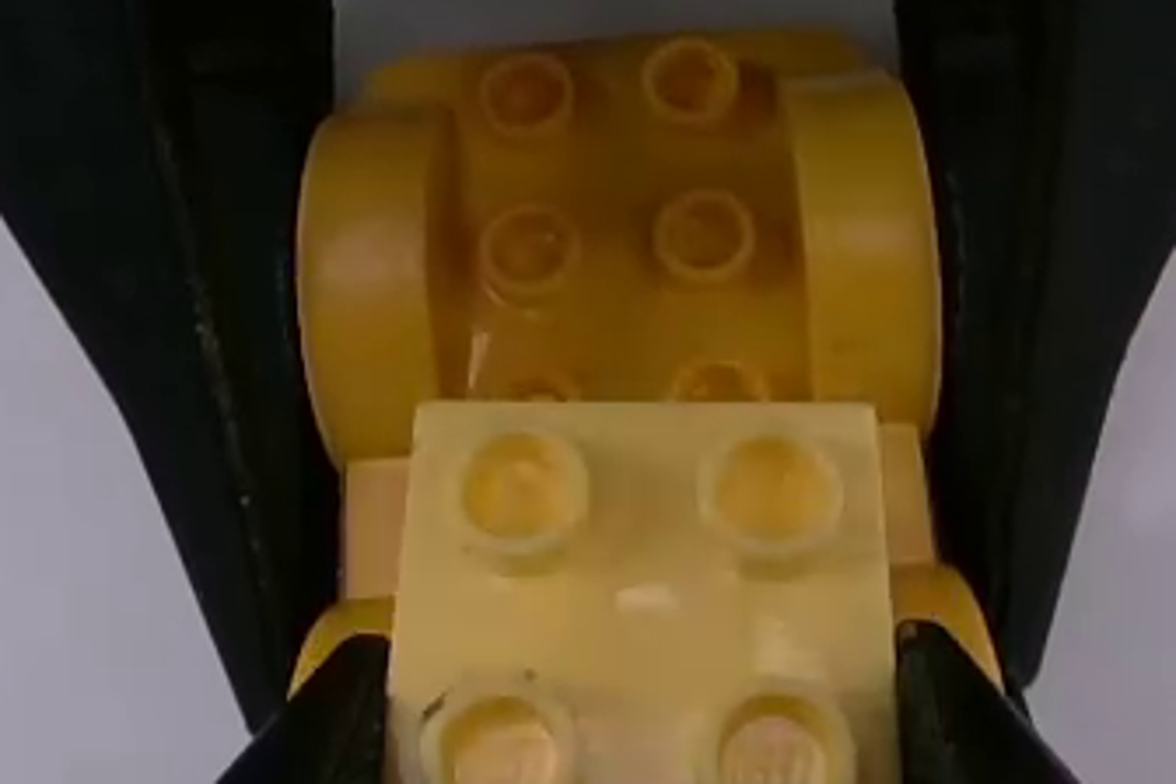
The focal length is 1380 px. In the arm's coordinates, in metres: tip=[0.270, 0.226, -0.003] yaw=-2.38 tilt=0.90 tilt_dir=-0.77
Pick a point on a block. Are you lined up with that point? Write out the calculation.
Block: pixel (642, 698)
Going straight down, the gripper lands at: (637, 711)
Error right in the image ≈ 0.001 m
Error up in the image ≈ 0.000 m
Image right, in the arm's axes = (cos(yaw), sin(yaw)) = (cos(-2.38), sin(-2.38)) = (-0.724, -0.690)
Image up, in the arm's axes = (-sin(yaw), cos(yaw)) = (0.690, -0.724)
Move = error right * image right + error up * image up = 0.001 * (-0.724, -0.690) + 0.000 * (0.690, -0.724) = (-0.001, -0.001) m
New position = tip + move = (0.270, 0.226) + (-0.001, -0.001) = (0.269, 0.225) m
Distance to move = sqrt((-0.001)^2 + (-0.001)^2) = 0.001 m
Lined up (within 0.02 m)? 0.001 < 0.02, so yes
